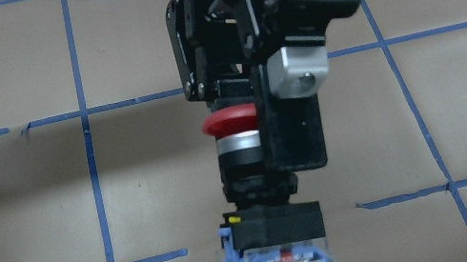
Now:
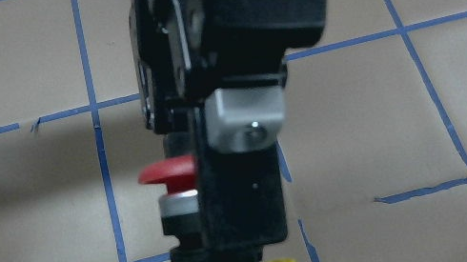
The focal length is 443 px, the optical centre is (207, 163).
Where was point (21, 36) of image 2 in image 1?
[12, 42]
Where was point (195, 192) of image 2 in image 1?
moved
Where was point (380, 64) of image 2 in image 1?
[362, 75]
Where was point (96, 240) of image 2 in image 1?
[84, 243]
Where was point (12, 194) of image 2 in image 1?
[1, 198]
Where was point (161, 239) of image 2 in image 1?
[149, 243]
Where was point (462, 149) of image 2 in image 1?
[439, 157]
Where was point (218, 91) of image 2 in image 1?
moved
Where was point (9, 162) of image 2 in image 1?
out of view
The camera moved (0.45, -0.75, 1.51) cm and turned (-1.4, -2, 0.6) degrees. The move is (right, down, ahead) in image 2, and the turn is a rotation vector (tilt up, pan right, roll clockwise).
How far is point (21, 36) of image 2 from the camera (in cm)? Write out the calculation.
Same point in image 1: (12, 42)
Lens distortion: small
With the camera's turn undone = (12, 42) rotated by (1.4, 2, -0.6) degrees = (28, 34)
Disparity in x = 28 − 21 = 7 px, too small to triangulate
Depth by eye ≈ 70.3 cm
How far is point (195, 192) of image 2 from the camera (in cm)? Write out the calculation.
Same point in image 1: it moved, so can't triangulate
Depth by eye ≈ 13.6 cm
